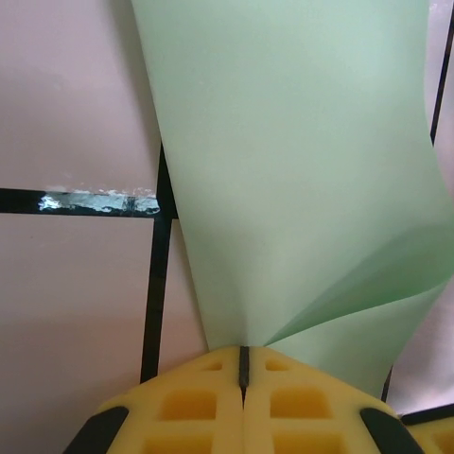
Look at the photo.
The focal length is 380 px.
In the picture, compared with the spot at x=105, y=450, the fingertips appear higher.
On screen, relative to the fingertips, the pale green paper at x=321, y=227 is higher.
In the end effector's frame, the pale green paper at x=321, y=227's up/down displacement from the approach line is 3 cm up.
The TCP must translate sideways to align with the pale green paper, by 2 cm to the right.
